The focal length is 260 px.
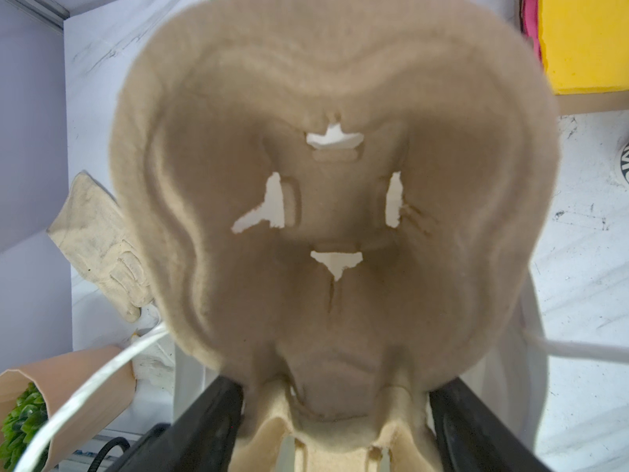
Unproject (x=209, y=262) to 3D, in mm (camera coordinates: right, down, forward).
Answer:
(-29, 7, 77)

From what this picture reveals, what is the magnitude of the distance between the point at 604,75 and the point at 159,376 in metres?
0.663

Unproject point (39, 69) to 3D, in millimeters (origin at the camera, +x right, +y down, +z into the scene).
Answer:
(-504, -288, 520)

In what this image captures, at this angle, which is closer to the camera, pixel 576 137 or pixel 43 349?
pixel 576 137

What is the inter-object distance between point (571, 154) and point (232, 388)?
1.297 feet

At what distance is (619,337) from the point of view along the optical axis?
0.266 meters

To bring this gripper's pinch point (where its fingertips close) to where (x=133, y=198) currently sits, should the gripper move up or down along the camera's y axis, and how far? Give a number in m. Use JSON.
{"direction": "up", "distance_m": 0.056}

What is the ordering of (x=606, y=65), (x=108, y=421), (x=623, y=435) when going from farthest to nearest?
(x=108, y=421) > (x=623, y=435) > (x=606, y=65)

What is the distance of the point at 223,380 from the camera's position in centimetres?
8.4

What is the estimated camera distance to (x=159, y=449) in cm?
6.5

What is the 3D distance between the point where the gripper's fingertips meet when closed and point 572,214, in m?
0.348

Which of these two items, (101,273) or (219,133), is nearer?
(219,133)

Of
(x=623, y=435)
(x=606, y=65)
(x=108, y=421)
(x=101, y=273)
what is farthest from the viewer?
(x=101, y=273)

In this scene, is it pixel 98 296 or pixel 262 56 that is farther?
pixel 98 296

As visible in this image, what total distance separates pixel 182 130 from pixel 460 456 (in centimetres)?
10.5

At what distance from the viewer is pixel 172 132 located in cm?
6.3

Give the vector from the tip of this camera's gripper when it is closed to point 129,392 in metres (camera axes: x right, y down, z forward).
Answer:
(-0.301, 0.188, 0.362)

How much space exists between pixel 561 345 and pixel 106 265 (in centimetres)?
66.9

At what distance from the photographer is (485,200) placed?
0.060 m

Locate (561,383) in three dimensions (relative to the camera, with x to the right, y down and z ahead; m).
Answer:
(0.280, 0.156, 0.283)

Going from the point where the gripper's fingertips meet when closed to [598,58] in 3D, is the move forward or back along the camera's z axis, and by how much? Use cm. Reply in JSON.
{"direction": "forward", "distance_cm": 13.9}

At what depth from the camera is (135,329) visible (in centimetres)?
47.4

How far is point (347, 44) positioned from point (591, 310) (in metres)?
0.392

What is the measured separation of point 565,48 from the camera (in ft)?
0.797

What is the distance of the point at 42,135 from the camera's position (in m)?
0.514

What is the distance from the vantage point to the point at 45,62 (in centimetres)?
52.8

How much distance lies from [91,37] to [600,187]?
821 mm
